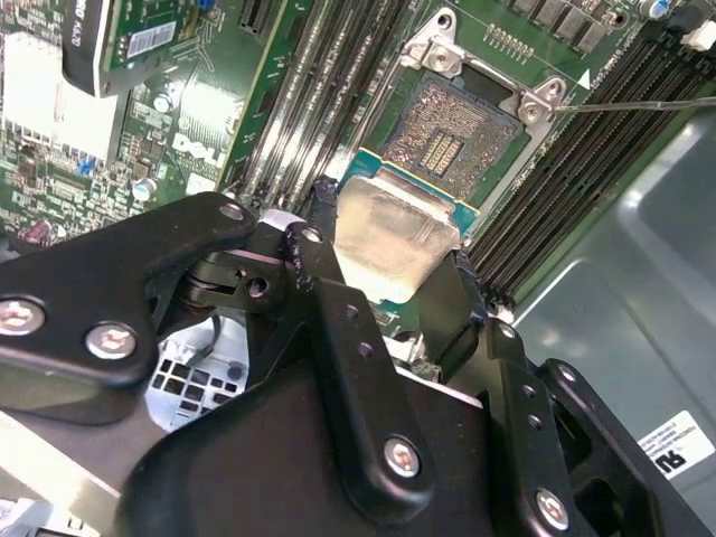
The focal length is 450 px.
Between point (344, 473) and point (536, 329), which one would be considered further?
point (536, 329)

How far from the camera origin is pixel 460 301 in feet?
0.437

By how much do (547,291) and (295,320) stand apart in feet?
0.629

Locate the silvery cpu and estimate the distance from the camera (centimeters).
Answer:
(393, 235), 14.6 centimeters

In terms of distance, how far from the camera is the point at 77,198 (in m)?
0.223

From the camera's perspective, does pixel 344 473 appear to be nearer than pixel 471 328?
Yes

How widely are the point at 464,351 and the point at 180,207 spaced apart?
0.080 meters

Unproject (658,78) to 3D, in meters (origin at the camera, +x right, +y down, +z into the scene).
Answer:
(0.126, -0.078, 0.183)

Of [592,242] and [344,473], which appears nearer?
[344,473]

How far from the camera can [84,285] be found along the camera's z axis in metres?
0.066

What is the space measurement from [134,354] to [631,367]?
0.614ft

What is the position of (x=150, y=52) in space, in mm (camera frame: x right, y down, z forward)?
(-67, -70, 142)

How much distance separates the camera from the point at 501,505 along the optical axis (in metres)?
0.068

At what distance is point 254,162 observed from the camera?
0.206 meters

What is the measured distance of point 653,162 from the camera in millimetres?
206

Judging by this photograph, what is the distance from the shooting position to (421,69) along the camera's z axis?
184 millimetres

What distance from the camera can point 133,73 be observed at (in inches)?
5.76

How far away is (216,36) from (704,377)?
0.223 meters
